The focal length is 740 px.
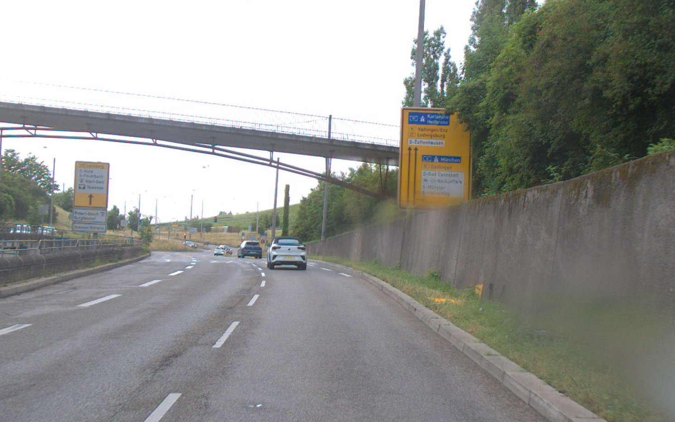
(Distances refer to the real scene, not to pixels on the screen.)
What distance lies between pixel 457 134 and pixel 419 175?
204 centimetres

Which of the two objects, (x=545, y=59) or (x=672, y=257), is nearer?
(x=672, y=257)

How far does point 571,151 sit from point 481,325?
29.1ft

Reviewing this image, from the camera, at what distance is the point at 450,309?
13419mm

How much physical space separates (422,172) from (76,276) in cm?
1266

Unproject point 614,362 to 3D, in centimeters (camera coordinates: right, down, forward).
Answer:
(286, 149, 755)

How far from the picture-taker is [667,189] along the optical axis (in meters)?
8.01

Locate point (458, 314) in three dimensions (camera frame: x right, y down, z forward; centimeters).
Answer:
(211, 171, 1274)

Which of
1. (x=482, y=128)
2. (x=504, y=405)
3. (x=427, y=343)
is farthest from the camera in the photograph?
(x=482, y=128)

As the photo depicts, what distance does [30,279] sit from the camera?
65.9 feet

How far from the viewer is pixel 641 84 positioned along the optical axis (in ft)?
35.2

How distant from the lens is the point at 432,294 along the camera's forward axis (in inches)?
677

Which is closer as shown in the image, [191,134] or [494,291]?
[494,291]

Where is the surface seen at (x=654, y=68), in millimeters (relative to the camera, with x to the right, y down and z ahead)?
(4548, -1954, 10583)

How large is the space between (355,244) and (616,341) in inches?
1466

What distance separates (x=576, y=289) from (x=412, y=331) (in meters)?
2.97

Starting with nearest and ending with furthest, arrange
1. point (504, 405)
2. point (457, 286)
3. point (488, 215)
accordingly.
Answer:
point (504, 405) → point (488, 215) → point (457, 286)

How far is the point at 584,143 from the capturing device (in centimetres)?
1614

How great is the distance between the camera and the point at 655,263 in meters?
8.02

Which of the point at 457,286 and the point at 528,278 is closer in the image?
the point at 528,278

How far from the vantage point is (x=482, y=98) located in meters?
26.2

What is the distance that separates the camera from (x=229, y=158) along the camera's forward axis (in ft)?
147

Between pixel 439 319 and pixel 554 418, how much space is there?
6.53 m
